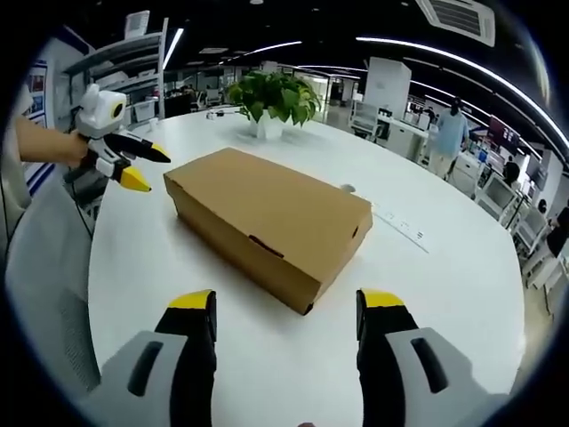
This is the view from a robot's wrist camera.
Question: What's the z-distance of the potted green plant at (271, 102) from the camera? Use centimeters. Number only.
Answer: 59.6

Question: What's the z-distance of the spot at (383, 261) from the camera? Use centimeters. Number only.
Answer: 27.4

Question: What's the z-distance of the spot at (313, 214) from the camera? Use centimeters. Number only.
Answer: 21.0

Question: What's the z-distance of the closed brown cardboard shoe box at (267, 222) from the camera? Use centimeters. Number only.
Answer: 19.4

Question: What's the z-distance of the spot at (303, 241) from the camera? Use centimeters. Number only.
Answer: 17.6

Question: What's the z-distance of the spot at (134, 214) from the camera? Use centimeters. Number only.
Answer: 31.0

